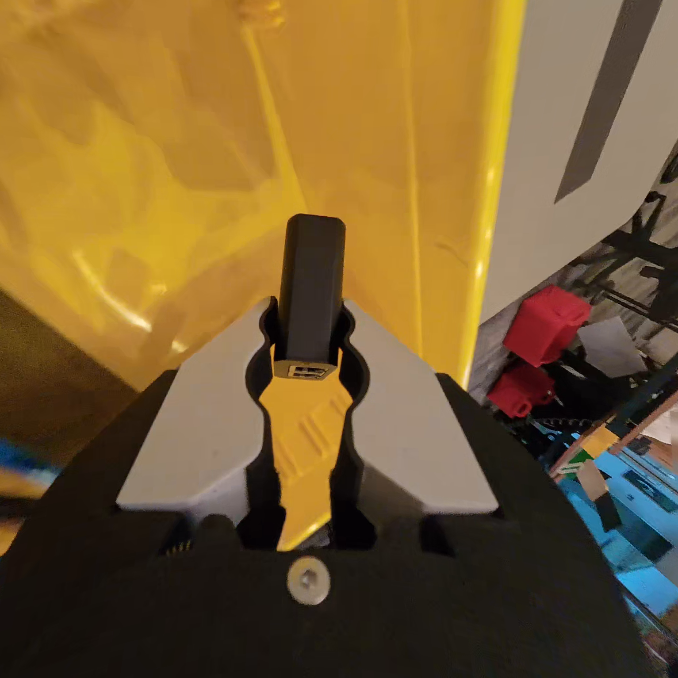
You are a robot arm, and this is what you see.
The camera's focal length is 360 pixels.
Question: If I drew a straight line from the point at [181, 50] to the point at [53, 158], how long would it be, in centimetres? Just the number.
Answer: 5.9

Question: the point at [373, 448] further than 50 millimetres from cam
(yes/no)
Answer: Yes

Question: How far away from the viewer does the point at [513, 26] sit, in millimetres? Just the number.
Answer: 72

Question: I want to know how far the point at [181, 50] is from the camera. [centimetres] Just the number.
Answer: 12.1

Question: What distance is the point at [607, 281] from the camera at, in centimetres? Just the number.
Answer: 306.7

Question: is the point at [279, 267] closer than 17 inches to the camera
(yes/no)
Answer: Yes

